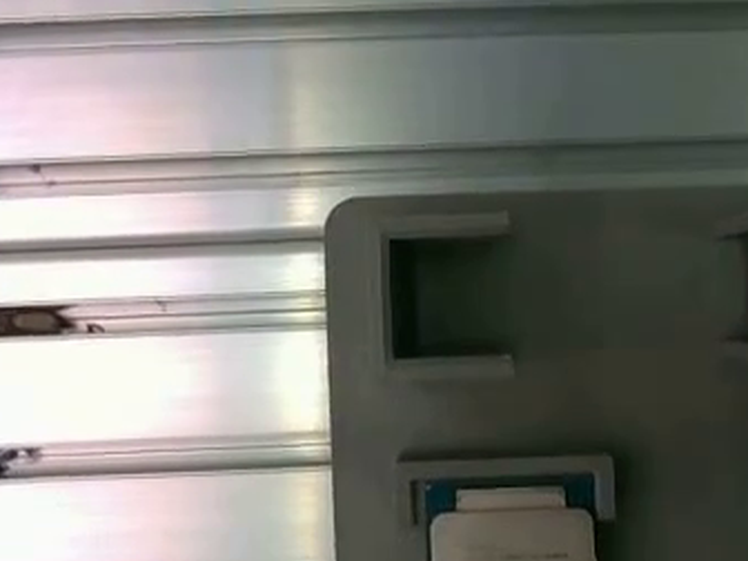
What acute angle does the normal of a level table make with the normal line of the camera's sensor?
4 degrees

